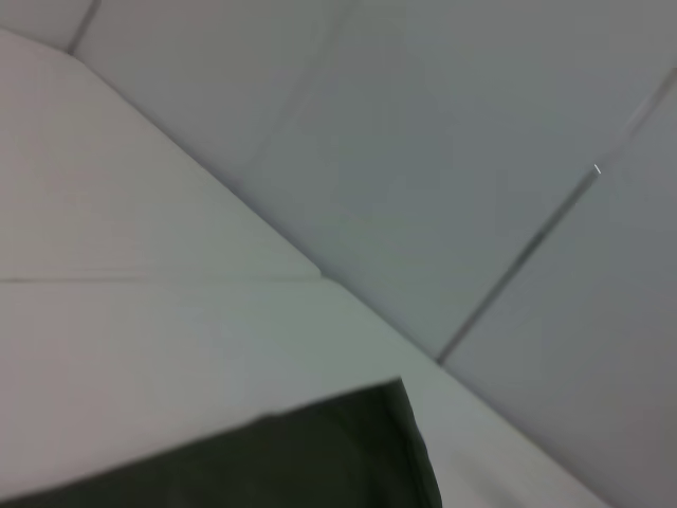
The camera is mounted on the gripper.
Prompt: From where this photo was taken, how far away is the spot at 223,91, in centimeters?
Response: roughly 92.5 cm

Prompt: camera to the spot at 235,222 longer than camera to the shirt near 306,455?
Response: yes

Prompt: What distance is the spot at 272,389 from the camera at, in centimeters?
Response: roughly 49.0 cm

